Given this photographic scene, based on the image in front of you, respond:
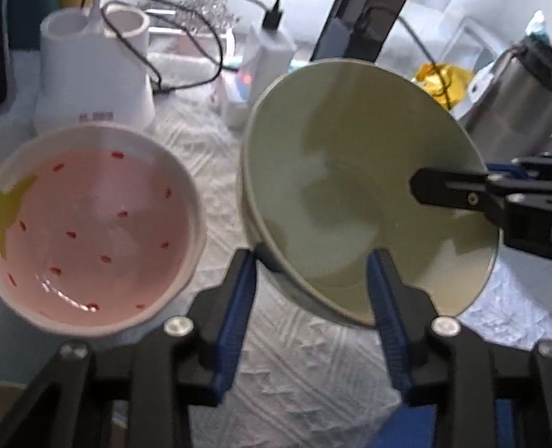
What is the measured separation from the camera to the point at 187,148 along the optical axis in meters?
0.269

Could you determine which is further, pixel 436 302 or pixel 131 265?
pixel 131 265

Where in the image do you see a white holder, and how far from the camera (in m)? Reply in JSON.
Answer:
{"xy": [94, 73], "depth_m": 0.227}

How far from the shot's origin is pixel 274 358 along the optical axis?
7.93 inches

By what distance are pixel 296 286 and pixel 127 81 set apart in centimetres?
22.5

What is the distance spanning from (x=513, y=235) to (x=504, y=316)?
0.212m

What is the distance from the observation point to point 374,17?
16.04 inches

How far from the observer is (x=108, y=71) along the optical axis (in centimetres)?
23.2

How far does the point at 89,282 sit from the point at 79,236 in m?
0.031

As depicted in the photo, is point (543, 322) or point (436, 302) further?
point (543, 322)

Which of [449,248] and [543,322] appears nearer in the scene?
[449,248]

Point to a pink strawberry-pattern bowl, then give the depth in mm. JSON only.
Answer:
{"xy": [89, 225], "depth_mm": 202}

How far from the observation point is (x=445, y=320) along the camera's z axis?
0.262 feet

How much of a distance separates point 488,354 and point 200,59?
344 mm

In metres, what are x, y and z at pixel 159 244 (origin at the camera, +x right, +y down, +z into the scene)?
(-0.069, 0.013, 0.205)

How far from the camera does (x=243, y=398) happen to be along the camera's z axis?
183mm

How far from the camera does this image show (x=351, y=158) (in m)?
0.188

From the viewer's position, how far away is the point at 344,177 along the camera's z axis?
0.189 metres

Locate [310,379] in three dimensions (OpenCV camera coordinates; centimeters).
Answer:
(1.8, 9.3, 19.9)
